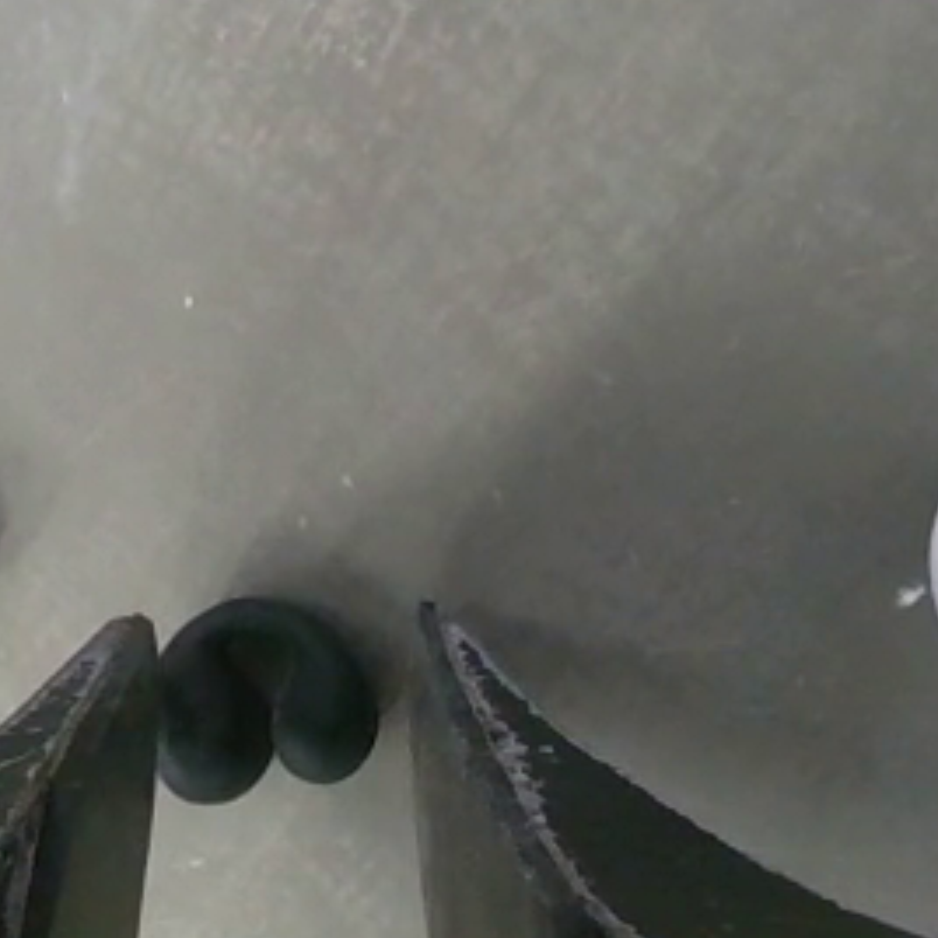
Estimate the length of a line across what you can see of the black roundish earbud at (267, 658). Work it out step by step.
Real size ~ 1.9 cm
Endpoints: (267, 600), (267, 764)
Size in pixels = 764 - 600 = 164 px
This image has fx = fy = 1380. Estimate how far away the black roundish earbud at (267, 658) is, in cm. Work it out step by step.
Distance = focal length * real size / size in pixels = 1380 * 1.9 / 164 = 16.0 cm
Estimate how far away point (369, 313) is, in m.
0.15
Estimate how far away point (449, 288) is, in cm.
14.3
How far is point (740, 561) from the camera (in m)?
0.14
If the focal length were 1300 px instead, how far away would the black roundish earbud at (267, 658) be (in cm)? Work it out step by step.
Distance = focal length * real size / size in pixels = 1300 * 1.9 / 164 = 15.1 cm
